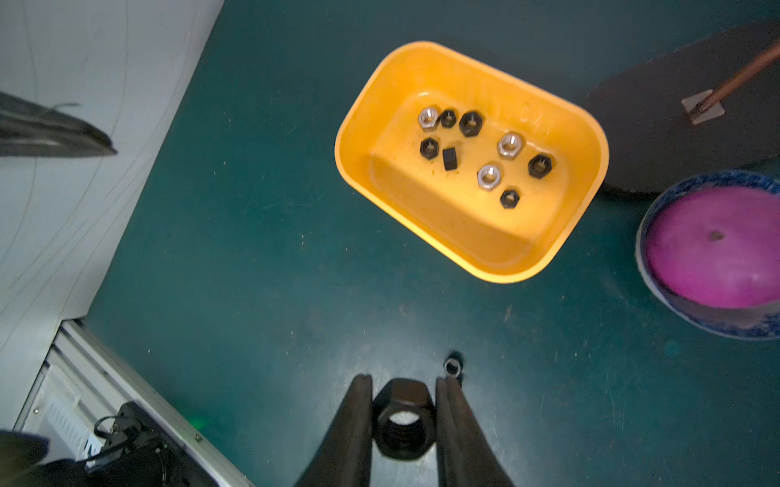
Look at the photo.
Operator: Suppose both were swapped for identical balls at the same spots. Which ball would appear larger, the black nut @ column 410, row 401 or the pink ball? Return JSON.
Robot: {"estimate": "the black nut"}
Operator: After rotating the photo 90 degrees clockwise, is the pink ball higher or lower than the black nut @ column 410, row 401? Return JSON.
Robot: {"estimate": "lower"}
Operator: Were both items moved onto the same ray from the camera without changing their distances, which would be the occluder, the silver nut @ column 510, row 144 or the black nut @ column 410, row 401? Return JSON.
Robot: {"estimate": "the black nut"}
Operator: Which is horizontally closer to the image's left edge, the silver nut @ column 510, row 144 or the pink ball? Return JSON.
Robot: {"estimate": "the silver nut"}
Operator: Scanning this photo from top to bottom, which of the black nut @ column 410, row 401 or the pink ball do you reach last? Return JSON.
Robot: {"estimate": "the black nut"}
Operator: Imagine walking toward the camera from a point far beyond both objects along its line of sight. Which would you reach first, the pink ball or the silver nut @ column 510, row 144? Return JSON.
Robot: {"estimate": "the silver nut"}
